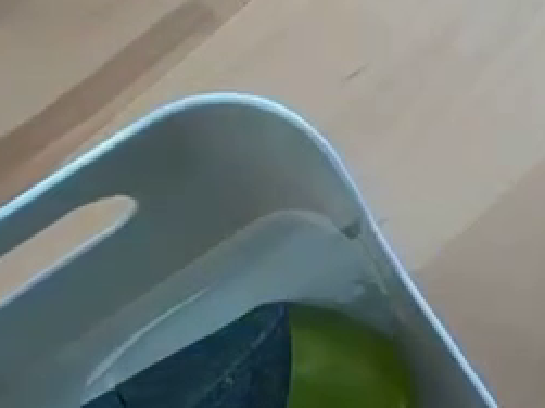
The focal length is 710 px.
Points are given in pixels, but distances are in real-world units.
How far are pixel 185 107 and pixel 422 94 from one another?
95mm

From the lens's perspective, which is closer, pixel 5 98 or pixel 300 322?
pixel 300 322

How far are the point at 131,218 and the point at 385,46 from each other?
0.093m

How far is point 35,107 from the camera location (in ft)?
0.747

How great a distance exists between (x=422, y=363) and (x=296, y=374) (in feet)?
0.137

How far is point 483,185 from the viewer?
19.7 cm

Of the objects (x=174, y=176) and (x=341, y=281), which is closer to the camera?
(x=174, y=176)

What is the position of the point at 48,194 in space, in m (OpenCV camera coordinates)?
(-0.039, -0.002, 0.135)

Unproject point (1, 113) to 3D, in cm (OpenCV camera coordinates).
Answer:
(-8.0, -2.7, 23.0)

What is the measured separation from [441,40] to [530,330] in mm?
89

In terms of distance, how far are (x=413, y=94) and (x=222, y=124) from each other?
0.083m

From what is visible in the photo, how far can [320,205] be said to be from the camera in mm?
196

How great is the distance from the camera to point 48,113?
0.227 m

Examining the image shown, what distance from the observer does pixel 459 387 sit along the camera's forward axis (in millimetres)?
177

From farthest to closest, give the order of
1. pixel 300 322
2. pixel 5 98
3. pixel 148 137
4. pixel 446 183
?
pixel 5 98
pixel 446 183
pixel 300 322
pixel 148 137

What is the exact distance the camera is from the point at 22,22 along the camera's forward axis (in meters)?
0.232

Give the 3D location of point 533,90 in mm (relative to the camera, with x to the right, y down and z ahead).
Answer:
(76, -34, 197)

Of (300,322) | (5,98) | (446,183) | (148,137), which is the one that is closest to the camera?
(148,137)

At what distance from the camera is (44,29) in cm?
23.0

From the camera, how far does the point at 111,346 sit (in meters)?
0.211

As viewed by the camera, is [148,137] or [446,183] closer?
[148,137]

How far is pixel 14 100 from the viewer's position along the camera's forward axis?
229 millimetres

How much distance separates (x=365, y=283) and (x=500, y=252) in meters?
0.040
